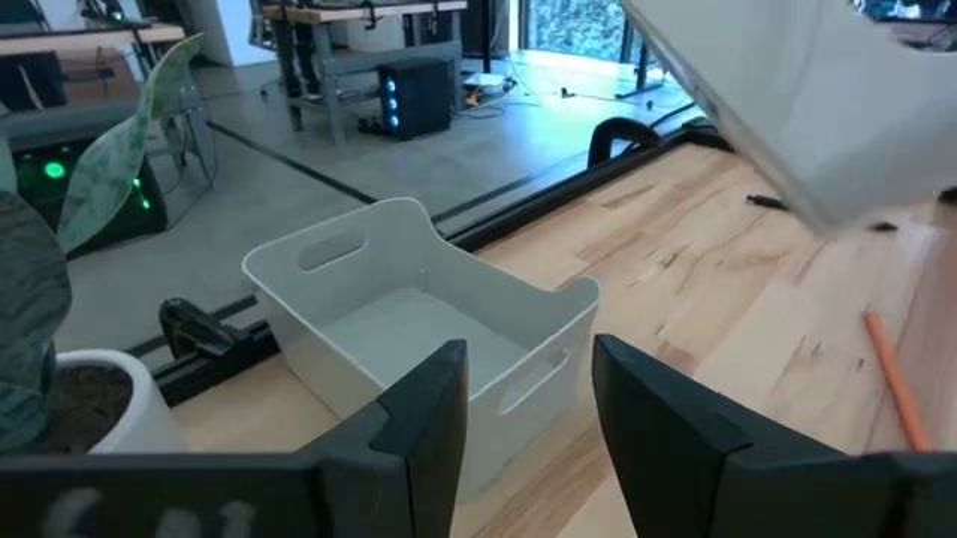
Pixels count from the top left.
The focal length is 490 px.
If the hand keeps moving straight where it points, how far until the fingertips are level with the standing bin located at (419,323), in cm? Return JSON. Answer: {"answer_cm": 24}
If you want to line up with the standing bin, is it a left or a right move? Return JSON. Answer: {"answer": "left"}
